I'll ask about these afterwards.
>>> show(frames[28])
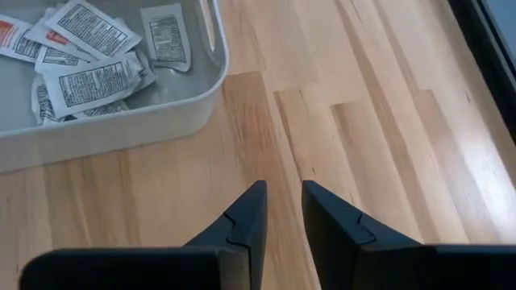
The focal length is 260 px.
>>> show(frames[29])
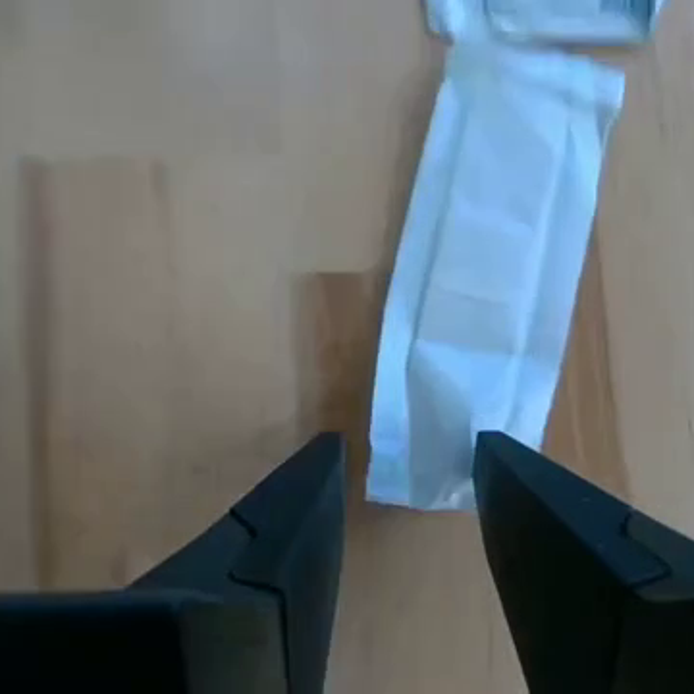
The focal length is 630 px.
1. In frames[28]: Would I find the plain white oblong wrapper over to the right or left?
left
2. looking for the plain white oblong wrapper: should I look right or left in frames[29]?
right
